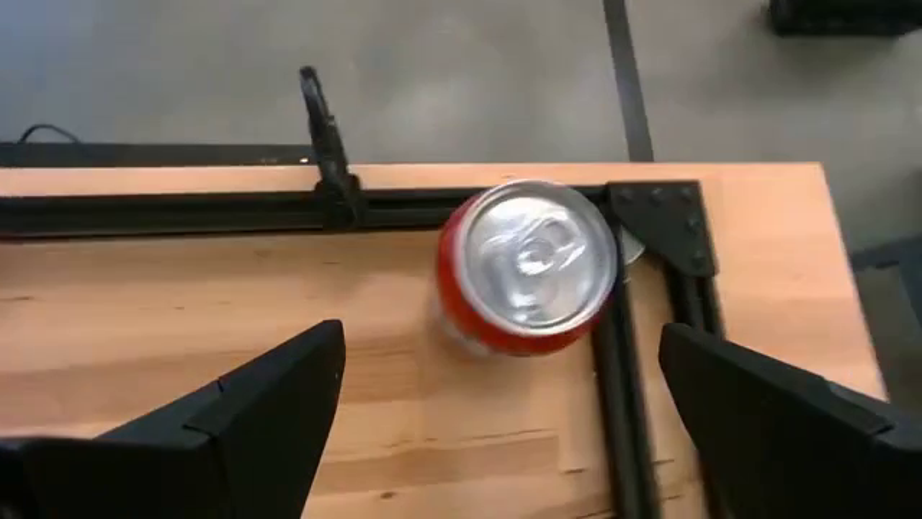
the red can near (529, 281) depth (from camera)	21.8 cm
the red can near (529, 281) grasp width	8.8 cm
